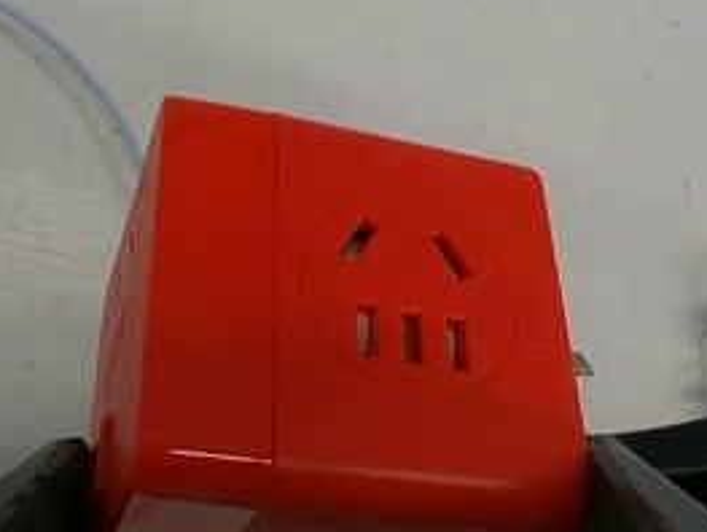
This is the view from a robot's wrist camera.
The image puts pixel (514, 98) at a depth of 45.6 cm.
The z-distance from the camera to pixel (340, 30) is 39.5 cm.
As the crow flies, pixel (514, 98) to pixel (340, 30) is 9.8 cm.
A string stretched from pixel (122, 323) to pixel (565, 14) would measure 38.0 cm.
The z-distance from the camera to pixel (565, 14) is 48.0 cm.
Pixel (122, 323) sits 14.4 cm from the camera.
